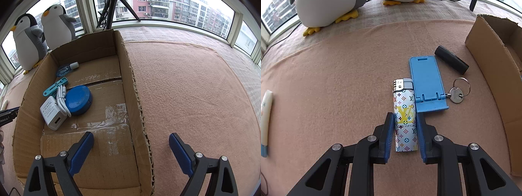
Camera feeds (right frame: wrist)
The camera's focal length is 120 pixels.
The real-world width of the patterned white lighter seen at (405,111) is close to 0.02 m.
The distance from the camera to the black cylinder seen at (451,62) is 0.15 m.
